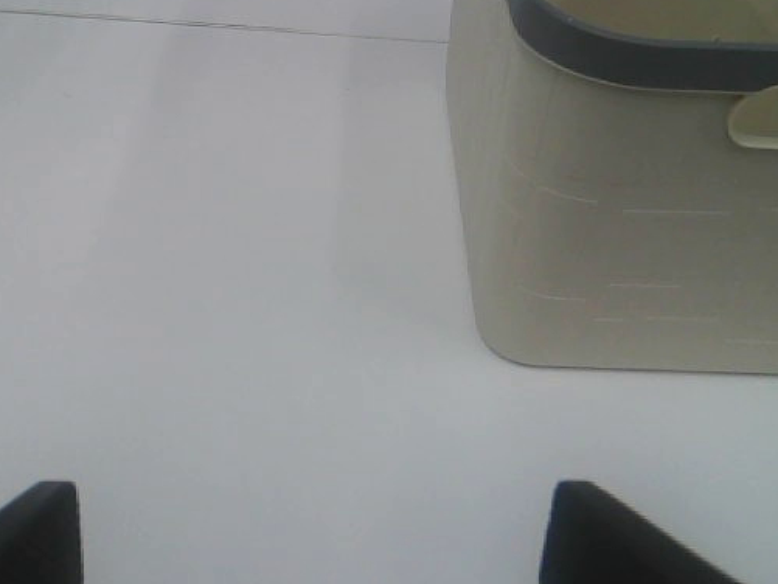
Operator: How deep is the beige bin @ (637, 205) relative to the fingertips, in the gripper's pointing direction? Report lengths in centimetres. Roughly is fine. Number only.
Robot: 24
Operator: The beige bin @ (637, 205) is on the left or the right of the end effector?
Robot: right
